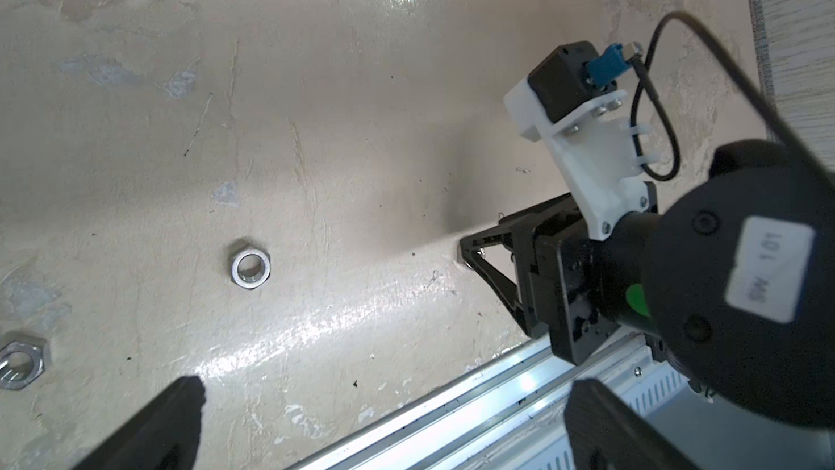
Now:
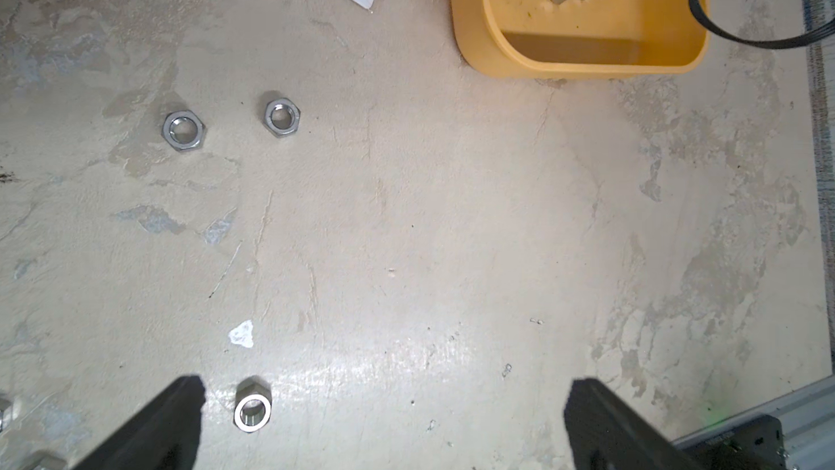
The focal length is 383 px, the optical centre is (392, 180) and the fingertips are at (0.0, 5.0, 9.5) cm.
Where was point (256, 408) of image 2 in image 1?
[254, 266]
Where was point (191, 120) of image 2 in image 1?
out of view
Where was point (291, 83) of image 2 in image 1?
out of view
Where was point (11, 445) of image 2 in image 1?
out of view
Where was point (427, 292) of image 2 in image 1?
[415, 144]
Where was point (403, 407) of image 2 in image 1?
[404, 260]
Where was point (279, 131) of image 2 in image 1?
out of view
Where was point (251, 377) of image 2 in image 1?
[243, 237]
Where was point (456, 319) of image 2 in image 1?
[447, 170]
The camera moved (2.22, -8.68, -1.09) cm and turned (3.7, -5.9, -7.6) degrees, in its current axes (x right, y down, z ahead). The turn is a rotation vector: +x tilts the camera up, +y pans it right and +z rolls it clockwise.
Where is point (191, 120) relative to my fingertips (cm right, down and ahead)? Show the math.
Same point in image 1: out of view, so can't triangulate
Estimated depth ≈ 24.8 cm
Right of the camera ≈ -13.1 cm
Down from the camera ≈ -3.6 cm
Offset = (right, down, depth) - fingertips = (-13.1, -3.6, 24.8) - (0.0, 5.0, 9.5) = (-13.1, -8.6, 15.3) cm
Between the fingers? no
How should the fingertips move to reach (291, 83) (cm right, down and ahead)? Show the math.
Same point in image 1: out of view, so can't triangulate
Estimated depth ≈ 27.8 cm
Right of the camera ≈ -7.4 cm
Down from the camera ≈ -6.5 cm
Offset = (right, down, depth) - fingertips = (-7.4, -6.5, 27.8) - (0.0, 5.0, 9.5) = (-7.4, -11.5, 18.3) cm
Between the fingers? no
